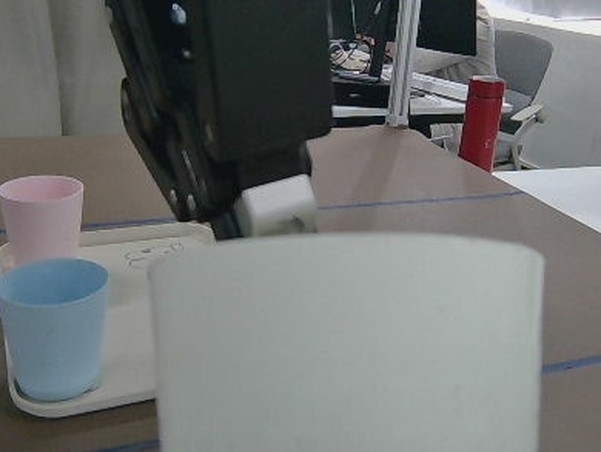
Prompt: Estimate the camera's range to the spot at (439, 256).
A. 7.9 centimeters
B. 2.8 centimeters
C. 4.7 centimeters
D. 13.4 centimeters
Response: D

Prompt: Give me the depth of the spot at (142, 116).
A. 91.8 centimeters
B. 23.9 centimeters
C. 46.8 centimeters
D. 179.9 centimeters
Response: B

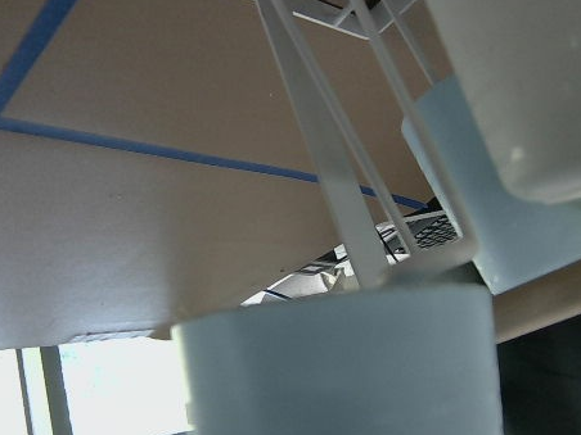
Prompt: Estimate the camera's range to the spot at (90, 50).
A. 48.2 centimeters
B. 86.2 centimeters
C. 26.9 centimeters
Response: C

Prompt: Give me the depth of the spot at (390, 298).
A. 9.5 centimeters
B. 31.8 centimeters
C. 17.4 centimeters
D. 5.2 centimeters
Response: A

